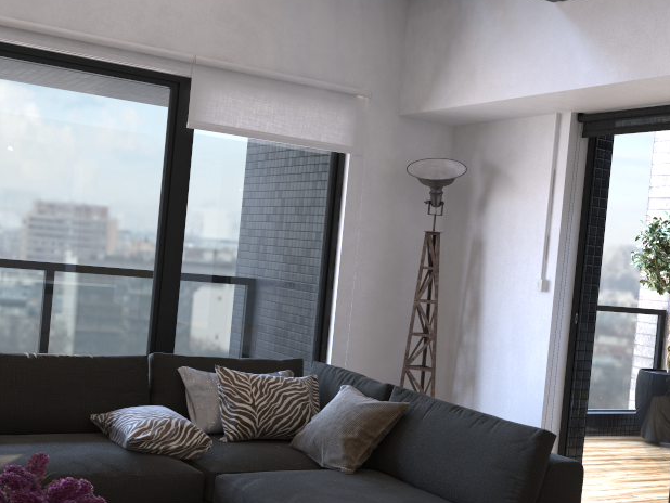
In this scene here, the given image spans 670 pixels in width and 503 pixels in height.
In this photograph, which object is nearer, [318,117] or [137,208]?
[137,208]

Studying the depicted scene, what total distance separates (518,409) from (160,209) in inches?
83.0

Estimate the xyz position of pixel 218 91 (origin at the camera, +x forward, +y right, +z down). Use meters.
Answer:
(4.94, -0.59, -0.81)

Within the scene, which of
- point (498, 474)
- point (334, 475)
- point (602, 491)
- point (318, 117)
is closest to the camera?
point (498, 474)

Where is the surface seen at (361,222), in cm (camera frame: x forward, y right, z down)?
(540, 15, -16)

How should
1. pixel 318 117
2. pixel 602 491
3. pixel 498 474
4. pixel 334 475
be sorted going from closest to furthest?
pixel 498 474 < pixel 334 475 < pixel 318 117 < pixel 602 491

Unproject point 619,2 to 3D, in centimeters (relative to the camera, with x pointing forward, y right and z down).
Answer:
(405, 120, -105)

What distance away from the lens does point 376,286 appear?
215 inches

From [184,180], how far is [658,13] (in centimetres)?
240

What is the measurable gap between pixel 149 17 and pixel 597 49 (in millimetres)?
2150

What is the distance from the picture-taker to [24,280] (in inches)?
181

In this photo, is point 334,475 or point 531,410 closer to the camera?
point 334,475

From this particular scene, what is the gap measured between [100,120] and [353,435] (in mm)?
2053

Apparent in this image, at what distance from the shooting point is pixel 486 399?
17.1ft

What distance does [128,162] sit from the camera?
482 cm

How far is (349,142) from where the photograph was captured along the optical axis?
17.5 ft

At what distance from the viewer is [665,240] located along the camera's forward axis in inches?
295

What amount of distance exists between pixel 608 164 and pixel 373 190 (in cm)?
129

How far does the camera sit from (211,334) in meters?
5.07

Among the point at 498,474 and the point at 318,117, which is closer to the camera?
the point at 498,474

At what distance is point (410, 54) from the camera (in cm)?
543

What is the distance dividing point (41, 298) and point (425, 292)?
2174 millimetres

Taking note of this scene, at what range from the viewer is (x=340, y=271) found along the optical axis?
5343 mm
